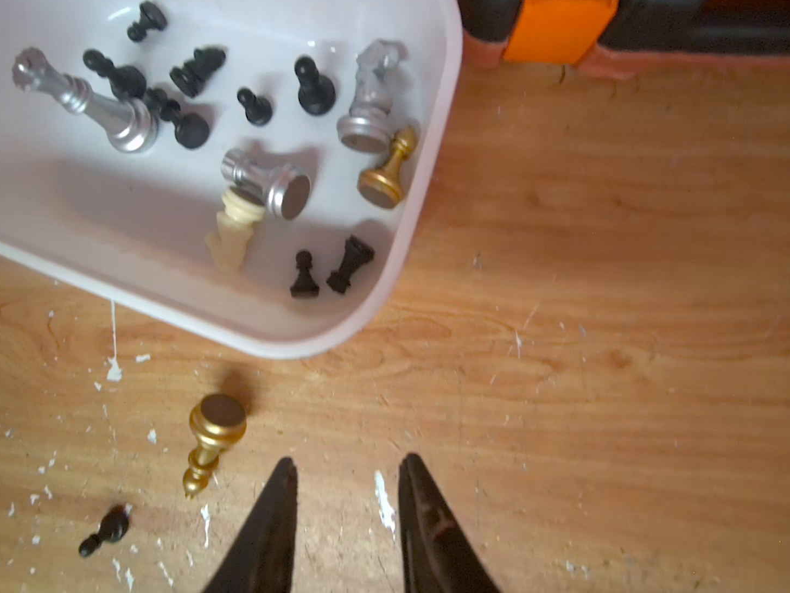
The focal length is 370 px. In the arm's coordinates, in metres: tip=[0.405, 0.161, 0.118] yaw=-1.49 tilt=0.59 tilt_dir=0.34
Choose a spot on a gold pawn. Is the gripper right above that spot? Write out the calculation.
Gold pawn: pixel (390, 168)
Spot straight below the gripper: (385, 390)
Error right in the picture ≈ 0.006 m
Error up in the picture ≈ 0.106 m
Picture right, in the arm's axes = (cos(yaw), sin(yaw)) = (cos(-1.49), sin(-1.49)) = (0.081, -0.997)
Picture up, in the arm's axes = (-sin(yaw), cos(yaw)) = (0.997, 0.081)
Move = error right × picture right + error up × picture up = 0.006 × (0.081, -0.997) + 0.106 × (0.997, 0.081) = (0.106, 0.003) m
Goal = tip + move = (0.405, 0.161) + (0.106, 0.003) = (0.511, 0.164) m
Length of the move = √(0.106² + 0.003²) = 0.106 m
Lined up (within 0.02 m)? 0.106 ≥ 0.02, so no
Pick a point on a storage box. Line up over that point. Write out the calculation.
Storage box: pixel (66, 215)
Spot straight below the gripper: (385, 390)
Error right in the picture ≈ -0.203 m
Error up in the picture ≈ 0.095 m
Picture right, in the arm's axes = (cos(yaw), sin(yaw)) = (cos(-1.49), sin(-1.49)) = (0.081, -0.997)
Picture up, in the arm's axes = (-sin(yaw), cos(yaw)) = (0.997, 0.081)
Move = error right × picture right + error up × picture up = -0.203 × (0.081, -0.997) + 0.095 × (0.997, 0.081) = (0.078, 0.210) m
Goal = tip + move = (0.405, 0.161) + (0.078, 0.210) = (0.483, 0.371) m
Length of the move = √(0.078² + 0.210²) = 0.224 m
Already lined up (within 0.02 m)? 0.224 ≥ 0.02, so no
